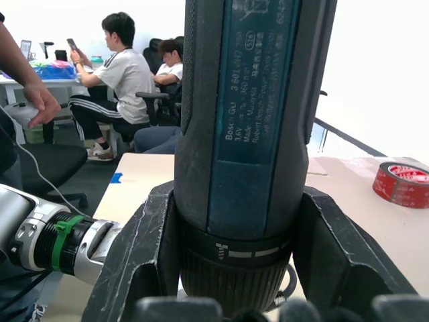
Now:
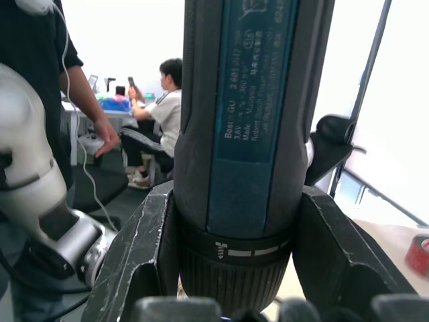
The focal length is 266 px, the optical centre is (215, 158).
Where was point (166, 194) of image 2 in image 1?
on the gripper
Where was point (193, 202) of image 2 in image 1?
on the gripper
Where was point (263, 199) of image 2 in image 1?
on the gripper
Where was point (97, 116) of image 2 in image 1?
[30, 79]
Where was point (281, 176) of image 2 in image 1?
on the gripper
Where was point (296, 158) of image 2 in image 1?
on the gripper
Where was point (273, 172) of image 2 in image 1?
on the gripper
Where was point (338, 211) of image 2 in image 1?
on the gripper
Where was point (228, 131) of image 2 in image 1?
moved
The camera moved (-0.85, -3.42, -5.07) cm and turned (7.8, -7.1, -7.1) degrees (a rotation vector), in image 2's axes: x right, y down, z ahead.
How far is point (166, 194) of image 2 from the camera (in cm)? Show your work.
In image 1: it moves with the camera, so can't triangulate
Depth by eye: about 8.0 cm
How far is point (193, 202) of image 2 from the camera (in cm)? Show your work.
In image 1: it moves with the camera, so can't triangulate
Depth by eye: about 7.1 cm
